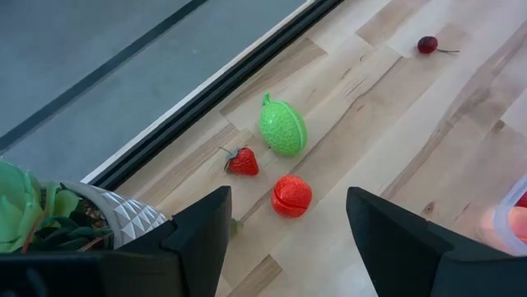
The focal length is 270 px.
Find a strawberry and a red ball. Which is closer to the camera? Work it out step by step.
Strawberry: at (242, 162), depth: about 30.2 cm
Red ball: at (291, 195), depth: about 27.4 cm
Compare the depths: 27.4 < 30.2
Closer: red ball
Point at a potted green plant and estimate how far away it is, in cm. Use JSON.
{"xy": [50, 210], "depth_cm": 16.7}
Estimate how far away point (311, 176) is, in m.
0.319
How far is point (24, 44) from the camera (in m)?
1.568
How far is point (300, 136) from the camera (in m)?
0.301
